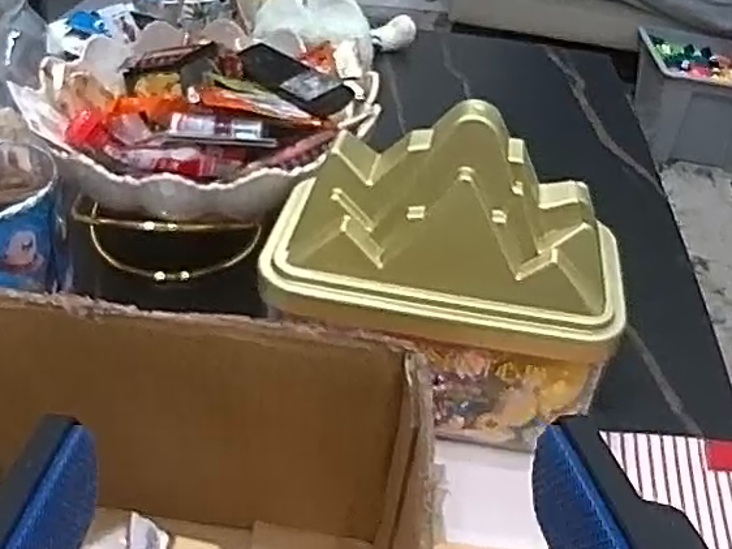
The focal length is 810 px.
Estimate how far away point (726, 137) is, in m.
1.583
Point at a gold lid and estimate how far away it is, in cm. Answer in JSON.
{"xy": [436, 236], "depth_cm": 42.0}
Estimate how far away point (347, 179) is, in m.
0.441
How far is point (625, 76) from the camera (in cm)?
186.1
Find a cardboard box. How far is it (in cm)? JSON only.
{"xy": [285, 442], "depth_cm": 35.7}
